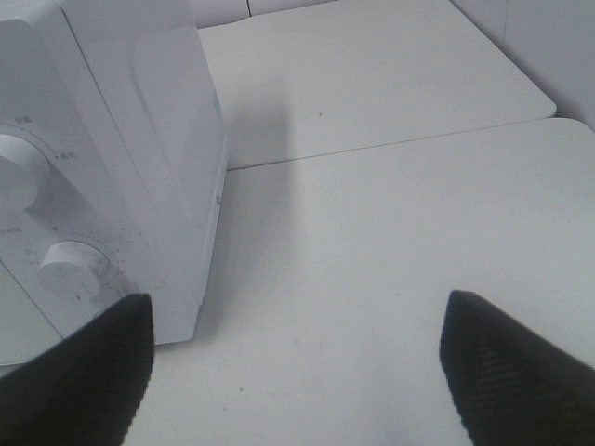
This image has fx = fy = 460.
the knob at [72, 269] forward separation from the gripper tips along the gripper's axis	14.6 centimeters
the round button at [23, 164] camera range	23.4 centimeters
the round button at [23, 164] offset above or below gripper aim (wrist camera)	up 0.8 centimeters
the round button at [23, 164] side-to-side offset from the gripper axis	left 13.4 centimeters
